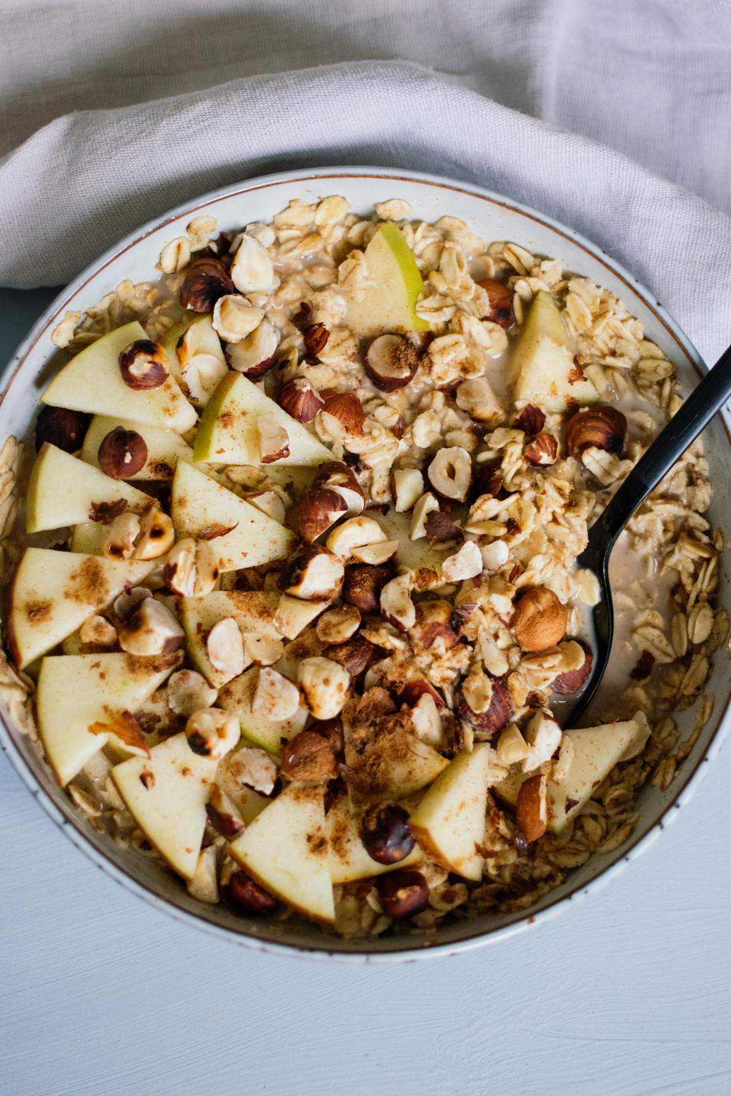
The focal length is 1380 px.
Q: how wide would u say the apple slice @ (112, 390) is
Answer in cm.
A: 2.3 cm
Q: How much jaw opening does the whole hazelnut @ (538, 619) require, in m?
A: 0.015 m
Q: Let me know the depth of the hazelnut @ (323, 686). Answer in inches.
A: 12.3 in
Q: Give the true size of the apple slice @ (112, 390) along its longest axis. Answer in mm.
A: 33 mm
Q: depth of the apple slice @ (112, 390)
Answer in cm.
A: 32.5 cm
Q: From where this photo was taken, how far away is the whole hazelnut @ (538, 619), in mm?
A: 323 mm
